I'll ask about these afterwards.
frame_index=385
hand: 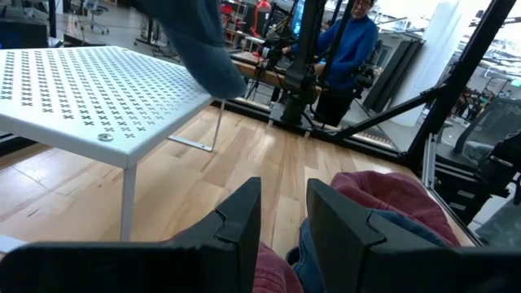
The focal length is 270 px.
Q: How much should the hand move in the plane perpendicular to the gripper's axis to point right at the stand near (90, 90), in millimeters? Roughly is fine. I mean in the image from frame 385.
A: 175 left; 23 up
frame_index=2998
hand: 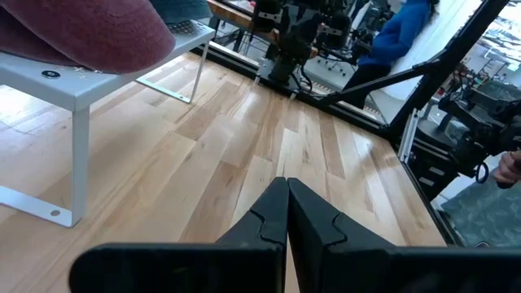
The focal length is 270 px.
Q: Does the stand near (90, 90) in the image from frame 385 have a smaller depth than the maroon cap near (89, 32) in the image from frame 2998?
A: no
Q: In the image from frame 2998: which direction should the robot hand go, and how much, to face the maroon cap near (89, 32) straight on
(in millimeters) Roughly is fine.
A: 126 left; 69 up
